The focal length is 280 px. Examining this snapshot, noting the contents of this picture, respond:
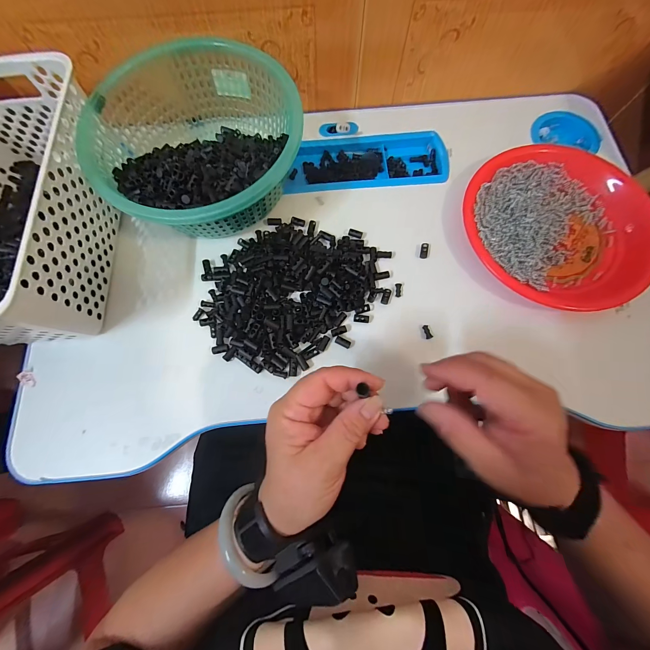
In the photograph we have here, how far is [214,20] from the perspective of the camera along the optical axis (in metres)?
0.33

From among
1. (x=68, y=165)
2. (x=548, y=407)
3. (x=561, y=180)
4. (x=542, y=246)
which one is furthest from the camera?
(x=561, y=180)

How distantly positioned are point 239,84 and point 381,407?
0.43 meters

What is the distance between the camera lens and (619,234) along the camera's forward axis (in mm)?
353

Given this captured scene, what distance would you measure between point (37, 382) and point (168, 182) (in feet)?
0.89

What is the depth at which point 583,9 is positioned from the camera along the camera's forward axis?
0.34 meters

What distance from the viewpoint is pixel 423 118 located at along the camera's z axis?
17.07 inches

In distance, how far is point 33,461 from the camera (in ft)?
0.97

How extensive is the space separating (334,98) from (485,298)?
0.36 meters

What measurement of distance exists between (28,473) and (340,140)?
0.56 m

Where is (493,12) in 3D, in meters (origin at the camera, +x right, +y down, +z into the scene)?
(0.205, -0.381, 0.339)

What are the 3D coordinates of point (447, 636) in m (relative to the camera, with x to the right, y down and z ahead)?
(0.083, 0.211, 0.189)

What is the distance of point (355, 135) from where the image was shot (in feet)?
1.36

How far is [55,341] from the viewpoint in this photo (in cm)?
32.1

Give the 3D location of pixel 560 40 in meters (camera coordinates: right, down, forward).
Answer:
(0.317, -0.382, 0.374)

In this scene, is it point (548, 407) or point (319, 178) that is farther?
point (319, 178)

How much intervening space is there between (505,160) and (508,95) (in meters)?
0.15

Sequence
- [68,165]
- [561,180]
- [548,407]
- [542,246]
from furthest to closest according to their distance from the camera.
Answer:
[561,180] → [542,246] → [68,165] → [548,407]

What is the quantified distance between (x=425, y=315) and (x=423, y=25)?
358mm

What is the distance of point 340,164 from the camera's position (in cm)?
41.3

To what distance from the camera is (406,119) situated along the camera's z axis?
16.93 inches

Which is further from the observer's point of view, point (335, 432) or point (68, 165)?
point (68, 165)

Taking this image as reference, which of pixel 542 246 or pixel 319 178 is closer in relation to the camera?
pixel 542 246
